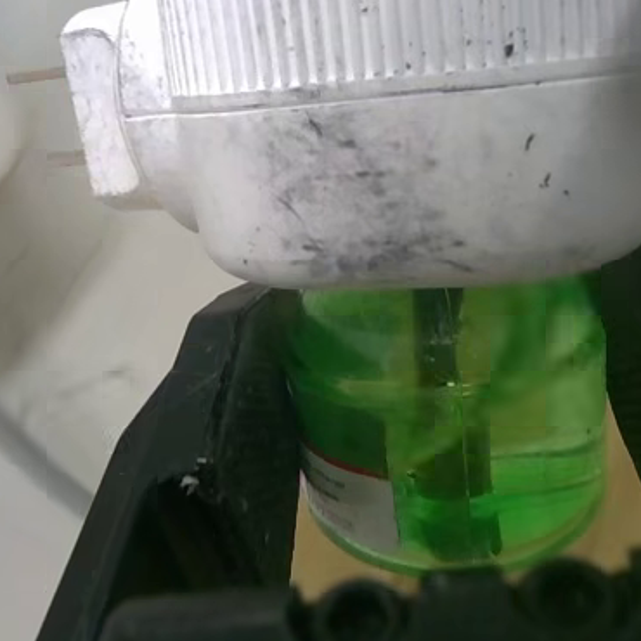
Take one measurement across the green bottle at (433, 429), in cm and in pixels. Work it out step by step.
True size ≈ 3.7 cm
Endpoints: (301, 438), (605, 419)
Size in pixels = √((605 − 301)² + (438 − 419)²) = 305 px
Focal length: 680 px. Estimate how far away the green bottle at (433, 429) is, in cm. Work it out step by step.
Depth = focal length × true size / size in pixels = 680 × 3.7 / 305 = 8.2 cm
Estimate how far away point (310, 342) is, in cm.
8.0
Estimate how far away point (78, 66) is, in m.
0.075
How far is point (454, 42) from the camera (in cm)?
5.6
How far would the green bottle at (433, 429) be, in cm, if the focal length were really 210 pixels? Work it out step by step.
Depth = focal length × true size / size in pixels = 210 × 3.7 / 305 = 2.5 cm
